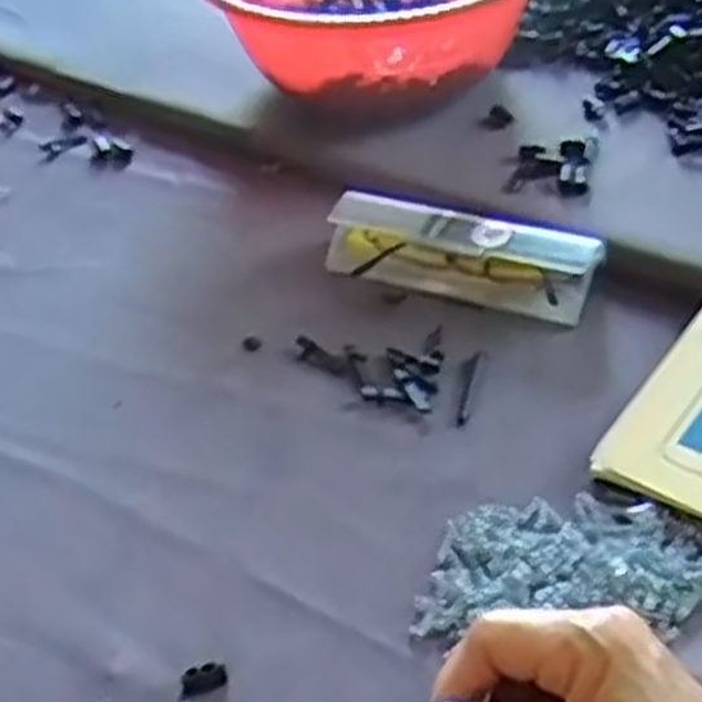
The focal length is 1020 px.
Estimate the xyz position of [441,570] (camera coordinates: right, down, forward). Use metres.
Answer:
(0.038, 0.093, 0.427)

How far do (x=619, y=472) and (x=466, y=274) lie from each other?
171 mm

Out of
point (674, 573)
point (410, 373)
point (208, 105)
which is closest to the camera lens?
point (674, 573)

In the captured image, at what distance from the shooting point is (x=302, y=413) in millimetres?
514

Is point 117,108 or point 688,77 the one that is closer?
point 688,77

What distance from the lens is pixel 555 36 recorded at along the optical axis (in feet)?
2.456

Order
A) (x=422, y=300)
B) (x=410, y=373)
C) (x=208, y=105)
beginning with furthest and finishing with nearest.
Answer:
(x=208, y=105), (x=422, y=300), (x=410, y=373)

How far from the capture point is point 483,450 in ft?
1.583

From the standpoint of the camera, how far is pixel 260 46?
0.682 meters

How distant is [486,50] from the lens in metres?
0.667

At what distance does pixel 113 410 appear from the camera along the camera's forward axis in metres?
0.539

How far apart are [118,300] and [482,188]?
231 mm

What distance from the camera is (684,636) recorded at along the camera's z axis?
39.1cm

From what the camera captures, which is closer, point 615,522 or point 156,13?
point 615,522

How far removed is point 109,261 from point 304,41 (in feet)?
0.614

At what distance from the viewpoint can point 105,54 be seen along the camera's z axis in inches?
32.55

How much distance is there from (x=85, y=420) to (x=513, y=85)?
0.400 m

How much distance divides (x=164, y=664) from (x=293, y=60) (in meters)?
0.412

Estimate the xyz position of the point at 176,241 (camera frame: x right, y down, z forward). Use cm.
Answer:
(-11.0, -6.9, 65.3)

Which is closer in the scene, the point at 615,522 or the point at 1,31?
the point at 615,522

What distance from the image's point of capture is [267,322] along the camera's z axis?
22.56 inches

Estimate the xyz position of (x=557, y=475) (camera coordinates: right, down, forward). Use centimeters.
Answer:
(9.6, 5.8, 46.6)

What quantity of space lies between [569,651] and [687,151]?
40.0 cm
